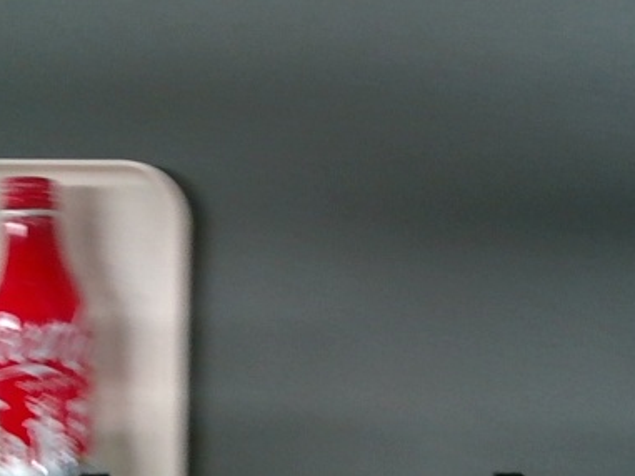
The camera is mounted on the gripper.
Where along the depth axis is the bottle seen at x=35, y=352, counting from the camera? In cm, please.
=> approx. 34 cm
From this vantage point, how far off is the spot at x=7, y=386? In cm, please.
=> approx. 34 cm
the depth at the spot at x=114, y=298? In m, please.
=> approx. 0.38 m
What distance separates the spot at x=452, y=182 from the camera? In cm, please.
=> approx. 35 cm
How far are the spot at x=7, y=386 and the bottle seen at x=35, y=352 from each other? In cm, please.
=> approx. 2 cm
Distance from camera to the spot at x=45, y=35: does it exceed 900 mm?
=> nope
